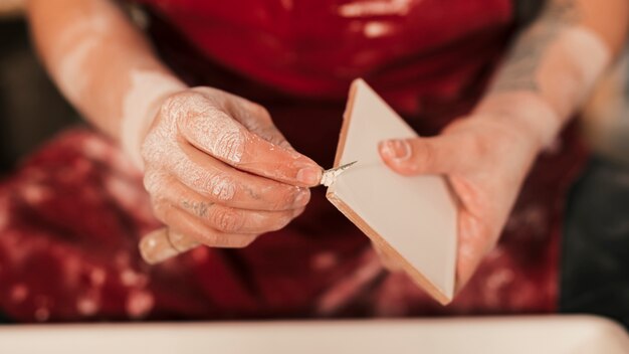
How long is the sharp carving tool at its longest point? 136 millimetres
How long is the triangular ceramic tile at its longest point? 136 millimetres
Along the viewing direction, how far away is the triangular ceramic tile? 615 millimetres
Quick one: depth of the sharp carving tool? 612 millimetres
